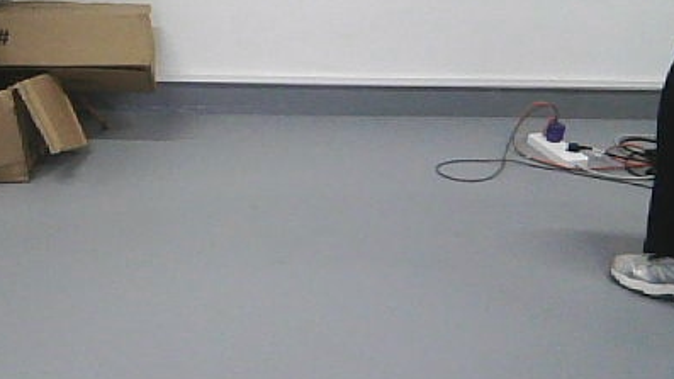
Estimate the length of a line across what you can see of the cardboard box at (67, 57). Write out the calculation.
Physical size ≈ 24.0 cm
Edge pixels: (67, 4), (67, 89)
Size in pixels = 89 - 4 = 85 px
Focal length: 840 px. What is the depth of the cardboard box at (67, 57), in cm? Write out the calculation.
Distance from the camera = focal length · physical size / size in pixels = 840 · 24.0 / 85 = 237.2 cm
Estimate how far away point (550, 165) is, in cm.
251.8
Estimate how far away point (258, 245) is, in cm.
206.1
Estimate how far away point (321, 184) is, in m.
2.375
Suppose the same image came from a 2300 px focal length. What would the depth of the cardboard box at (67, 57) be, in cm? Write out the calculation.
Distance from the camera = focal length · physical size / size in pixels = 2300 · 24.0 / 85 = 649.4 cm
